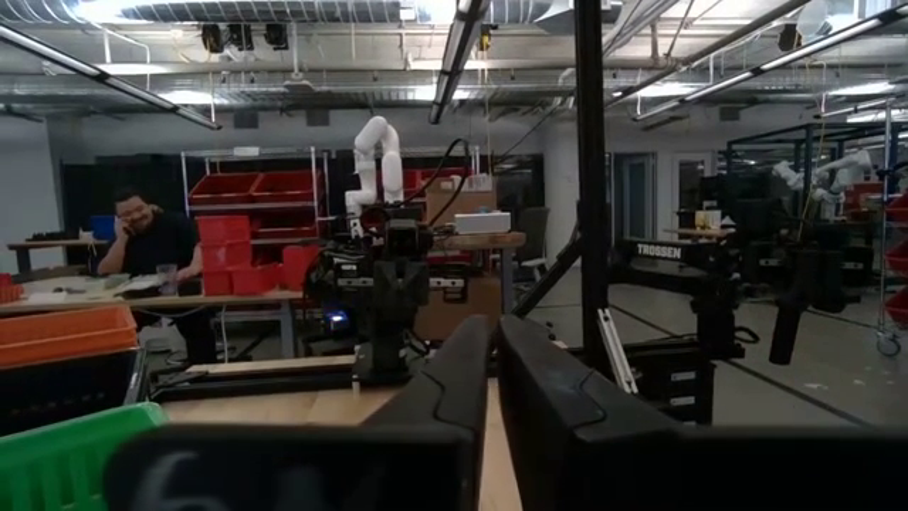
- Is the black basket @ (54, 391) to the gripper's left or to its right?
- left
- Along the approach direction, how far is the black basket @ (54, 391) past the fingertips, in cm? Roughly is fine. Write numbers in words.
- eleven centimetres
